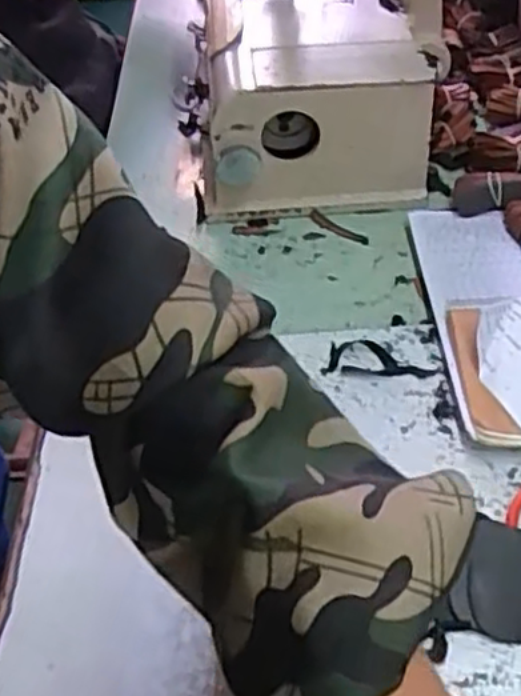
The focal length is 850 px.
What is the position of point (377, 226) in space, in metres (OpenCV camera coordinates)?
(0.118, -0.123, 0.845)

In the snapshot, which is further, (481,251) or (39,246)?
(481,251)

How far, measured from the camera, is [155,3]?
3.920 ft

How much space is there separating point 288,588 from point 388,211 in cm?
60.8

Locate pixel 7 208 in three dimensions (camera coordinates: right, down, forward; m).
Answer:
(-0.088, -0.049, 0.302)

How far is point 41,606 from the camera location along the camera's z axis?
0.60 meters

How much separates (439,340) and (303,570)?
0.45m

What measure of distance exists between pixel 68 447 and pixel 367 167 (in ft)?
1.32

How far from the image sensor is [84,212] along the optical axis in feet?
1.08

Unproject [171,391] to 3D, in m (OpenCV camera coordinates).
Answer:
(-0.032, 0.015, 0.320)

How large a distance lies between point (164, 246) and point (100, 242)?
0.080 ft

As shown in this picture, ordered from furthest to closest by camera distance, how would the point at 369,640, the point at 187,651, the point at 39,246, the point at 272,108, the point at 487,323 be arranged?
the point at 272,108
the point at 487,323
the point at 187,651
the point at 39,246
the point at 369,640

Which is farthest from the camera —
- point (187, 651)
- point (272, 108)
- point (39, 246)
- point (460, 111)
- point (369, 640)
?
point (460, 111)

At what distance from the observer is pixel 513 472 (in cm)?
63.6

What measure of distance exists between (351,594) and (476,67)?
0.88 m

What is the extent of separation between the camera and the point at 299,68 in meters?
0.80

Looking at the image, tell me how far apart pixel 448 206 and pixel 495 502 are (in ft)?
1.13

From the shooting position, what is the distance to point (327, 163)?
846 mm

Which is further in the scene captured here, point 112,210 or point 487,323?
point 487,323

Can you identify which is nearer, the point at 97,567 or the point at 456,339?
the point at 97,567

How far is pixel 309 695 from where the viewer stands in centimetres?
29.1

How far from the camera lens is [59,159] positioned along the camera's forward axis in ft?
1.08

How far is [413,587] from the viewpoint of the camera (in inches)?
11.62
